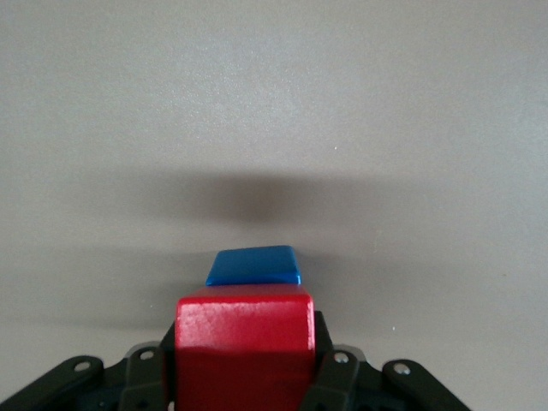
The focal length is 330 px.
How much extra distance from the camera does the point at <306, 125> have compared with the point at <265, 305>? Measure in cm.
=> 8.0
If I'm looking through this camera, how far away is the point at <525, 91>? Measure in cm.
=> 20.6
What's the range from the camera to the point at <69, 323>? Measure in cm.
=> 22.0
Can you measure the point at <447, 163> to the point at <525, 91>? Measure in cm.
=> 6.5
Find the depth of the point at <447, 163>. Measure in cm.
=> 21.2
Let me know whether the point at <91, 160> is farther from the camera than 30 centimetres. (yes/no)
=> No
